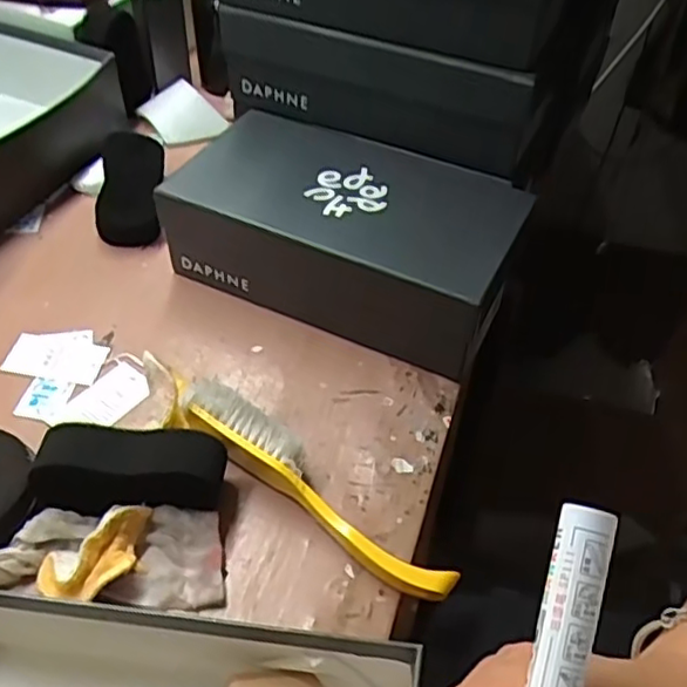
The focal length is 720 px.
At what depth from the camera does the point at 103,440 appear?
0.486m

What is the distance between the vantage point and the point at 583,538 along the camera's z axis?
0.196 metres

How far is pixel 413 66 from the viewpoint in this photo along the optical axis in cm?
60.0

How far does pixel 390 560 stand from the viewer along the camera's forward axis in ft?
1.558

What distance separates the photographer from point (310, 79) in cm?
64.2

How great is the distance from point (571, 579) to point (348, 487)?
348 millimetres

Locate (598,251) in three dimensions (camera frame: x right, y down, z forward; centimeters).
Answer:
(38.8, -14.0, 110.2)

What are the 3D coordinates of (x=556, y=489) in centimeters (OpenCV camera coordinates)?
(32.0, 22.0, 108.9)

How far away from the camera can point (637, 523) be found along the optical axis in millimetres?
1120

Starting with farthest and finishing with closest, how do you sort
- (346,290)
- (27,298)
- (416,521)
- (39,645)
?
(27,298)
(346,290)
(416,521)
(39,645)

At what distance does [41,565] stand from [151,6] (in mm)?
596

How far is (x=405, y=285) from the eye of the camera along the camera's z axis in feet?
1.813

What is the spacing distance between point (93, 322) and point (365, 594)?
0.334 meters

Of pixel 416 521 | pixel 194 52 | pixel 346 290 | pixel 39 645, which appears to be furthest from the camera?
pixel 194 52

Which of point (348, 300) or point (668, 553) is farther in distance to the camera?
point (668, 553)

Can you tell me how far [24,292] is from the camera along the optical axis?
65.6cm

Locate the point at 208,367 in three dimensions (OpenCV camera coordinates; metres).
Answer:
(-0.114, 0.020, 0.609)

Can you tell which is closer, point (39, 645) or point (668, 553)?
point (39, 645)

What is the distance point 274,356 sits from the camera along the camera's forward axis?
0.612 meters

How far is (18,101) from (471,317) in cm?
63.9

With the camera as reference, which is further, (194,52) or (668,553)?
(668,553)

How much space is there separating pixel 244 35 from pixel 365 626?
0.499 meters

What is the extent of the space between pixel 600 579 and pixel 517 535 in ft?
3.419
